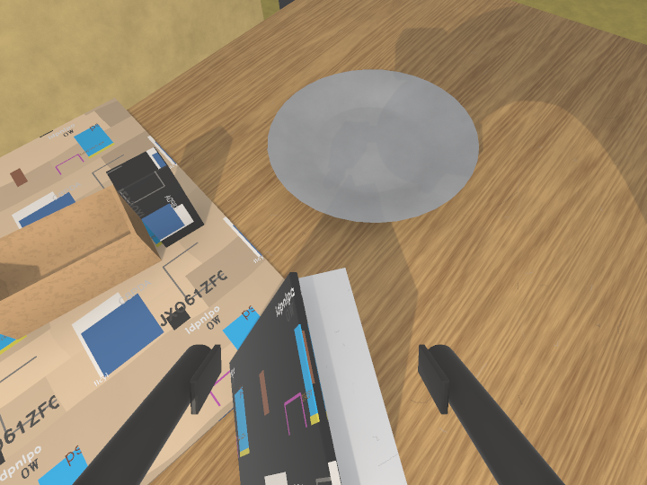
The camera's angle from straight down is 30 degrees.
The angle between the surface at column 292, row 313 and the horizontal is 62 degrees.
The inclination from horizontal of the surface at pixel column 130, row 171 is 0 degrees.
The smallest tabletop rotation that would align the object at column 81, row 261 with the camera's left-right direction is 34 degrees.
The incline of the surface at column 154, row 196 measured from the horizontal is 90 degrees.
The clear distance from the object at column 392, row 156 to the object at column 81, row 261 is 13.1 cm.
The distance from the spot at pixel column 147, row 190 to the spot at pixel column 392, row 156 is 23.6 cm.
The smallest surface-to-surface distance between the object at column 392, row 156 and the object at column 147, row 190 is 8.2 cm.
